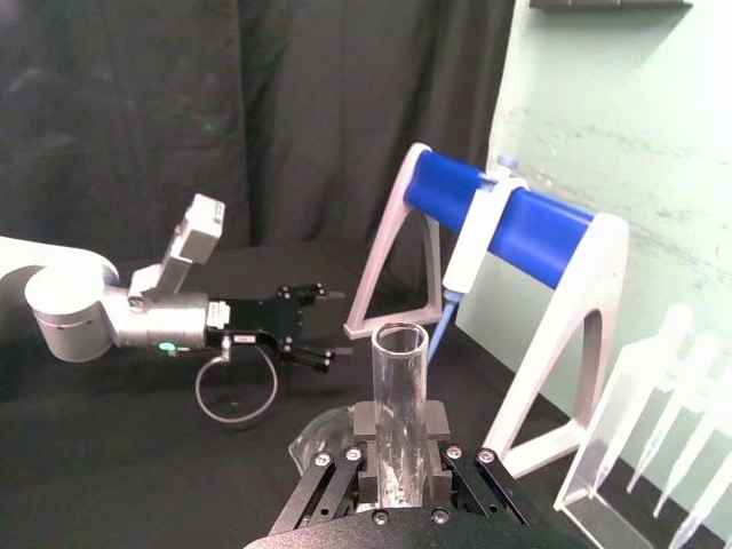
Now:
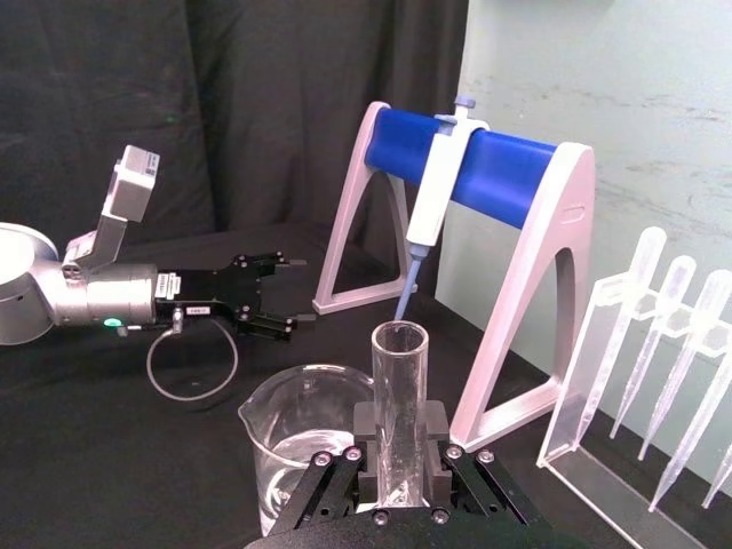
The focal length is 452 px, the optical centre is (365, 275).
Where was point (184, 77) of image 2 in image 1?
[233, 101]
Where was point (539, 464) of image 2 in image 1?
[556, 507]
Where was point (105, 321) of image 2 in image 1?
[160, 345]
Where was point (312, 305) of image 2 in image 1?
[344, 330]
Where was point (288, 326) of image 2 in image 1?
[327, 359]
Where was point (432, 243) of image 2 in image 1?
[468, 290]
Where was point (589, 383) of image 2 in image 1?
[611, 437]
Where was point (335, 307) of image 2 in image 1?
[365, 333]
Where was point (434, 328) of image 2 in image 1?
[458, 360]
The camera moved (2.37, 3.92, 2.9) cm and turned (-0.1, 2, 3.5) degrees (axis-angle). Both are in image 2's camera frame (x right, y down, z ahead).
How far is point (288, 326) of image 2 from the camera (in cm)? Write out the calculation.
Same point in image 1: (327, 359)
Lens distortion: small
Corrected for the turn = (327, 359) rotated by (0.1, -2, -3.5) degrees = (316, 361)
Shift in y = 361 - 326 = 35 px
Pixels from centre = 361 - 275 = 86 px
Depth = (focal length · move down - pixels from centre · move ahead) / shift = (452 · 3.92 - 86 · 2.9) / 35 = (1771.84 - 249.4) / 35 = 1522.44 / 35 = 43.5 cm
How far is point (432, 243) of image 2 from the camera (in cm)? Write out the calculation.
Same point in image 1: (468, 290)
Lens distortion: small
Corrected for the turn = (468, 290) rotated by (0.1, -2, -3.5) degrees = (452, 283)
Shift in y = 283 - 243 = 40 px
Pixels from centre = 283 - 275 = 8 px
Depth = (focal length · move down - pixels from centre · move ahead) / shift = (452 · 3.92 - 8 · 2.9) / 40 = (1771.84 - 23.2) / 40 = 1748.64 / 40 = 43.7 cm
